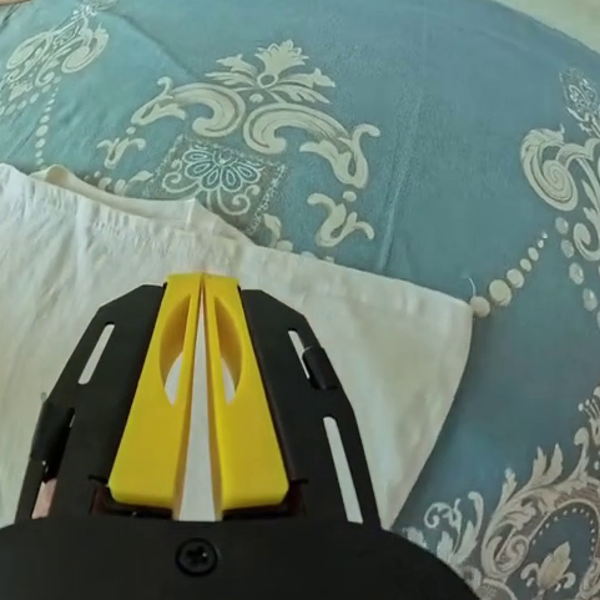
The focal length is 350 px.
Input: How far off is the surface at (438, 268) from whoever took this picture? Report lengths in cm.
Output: 31.3 cm
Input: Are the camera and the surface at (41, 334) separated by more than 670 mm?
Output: nope
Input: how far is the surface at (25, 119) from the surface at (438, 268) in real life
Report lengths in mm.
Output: 605 mm
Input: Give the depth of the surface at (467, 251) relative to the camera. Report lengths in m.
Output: 0.318 m
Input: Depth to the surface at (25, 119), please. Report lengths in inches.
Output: 15.0 in
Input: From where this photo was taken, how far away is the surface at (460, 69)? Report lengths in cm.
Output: 38.9 cm
